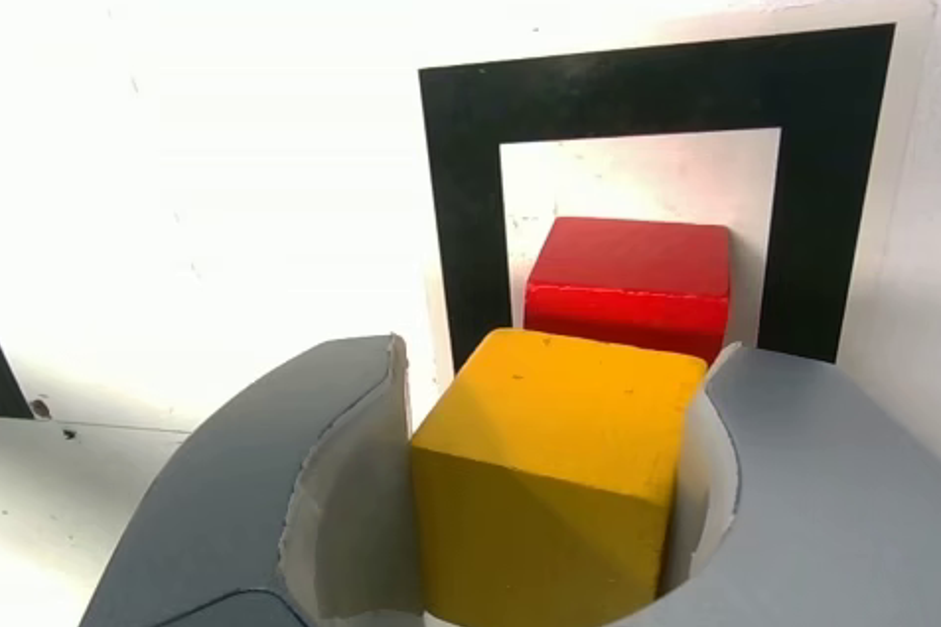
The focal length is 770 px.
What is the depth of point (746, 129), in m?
0.17
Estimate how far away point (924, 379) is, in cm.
18.2
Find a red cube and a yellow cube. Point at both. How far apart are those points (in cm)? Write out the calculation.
Red cube: at (638, 284), depth ≈ 15.0 cm
Yellow cube: at (545, 454), depth ≈ 11.0 cm
Offset across the image ≈ 4.0 cm
Depth offset = 15.0 − 11.0 = 4.0 cm
Total distance = √(offset across the image² + depth offset²) = √(4.0² + 4.0²) = 5.7 cm
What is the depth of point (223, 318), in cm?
23.8
